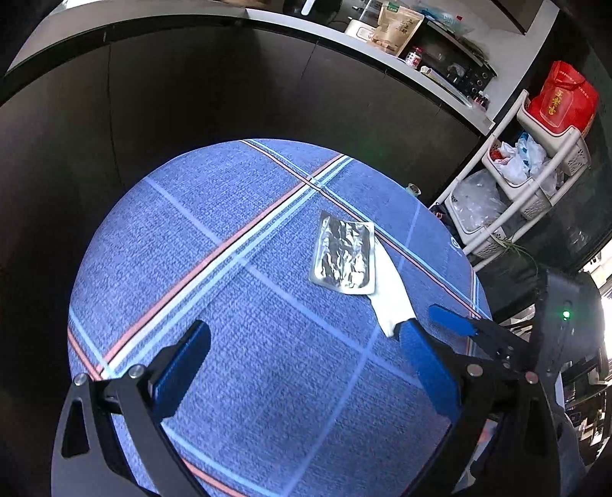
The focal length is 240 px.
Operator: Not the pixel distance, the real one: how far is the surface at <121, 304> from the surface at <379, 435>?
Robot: About 25.0 cm.
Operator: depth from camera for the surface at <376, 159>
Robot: About 106.1 cm.
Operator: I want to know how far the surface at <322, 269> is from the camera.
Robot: About 23.5 cm.
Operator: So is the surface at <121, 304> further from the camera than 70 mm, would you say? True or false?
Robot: True.
